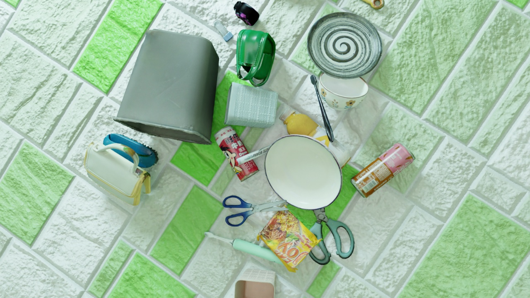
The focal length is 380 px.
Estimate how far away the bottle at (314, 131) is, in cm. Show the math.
Edge pixels: (278, 112), (350, 158)
Actual span across the line of sight: about 20.2 cm
Span in the image = sqrt((350 - 278)^2 + (158 - 112)^2) = 85 px
Depth = focal length * actual span / span in the image = 380 * 20.2 / 85 = 90.3 cm
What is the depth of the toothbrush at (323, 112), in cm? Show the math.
Edge pixels: (312, 74), (332, 142)
Actual span across the line of sight: about 16.5 cm
Span in the image = sqrt((332 - 312)^2 + (142 - 74)^2) = 71 px
Depth = focal length * actual span / span in the image = 380 * 16.5 / 71 = 88.3 cm
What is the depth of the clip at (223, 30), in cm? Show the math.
Edge pixels: (215, 21), (230, 39)
Actual span across the line of sight: about 5.9 cm
Span in the image = sqrt((230 - 215)^2 + (39 - 21)^2) = 23 px
Depth = focal length * actual span / span in the image = 380 * 5.9 / 23 = 97.5 cm
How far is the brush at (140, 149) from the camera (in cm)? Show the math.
Edge pixels: (104, 137), (156, 163)
Actual span across the line of sight: about 14.4 cm
Span in the image = sqrt((156 - 104)^2 + (163 - 137)^2) = 58 px
Depth = focal length * actual span / span in the image = 380 * 14.4 / 58 = 94.3 cm
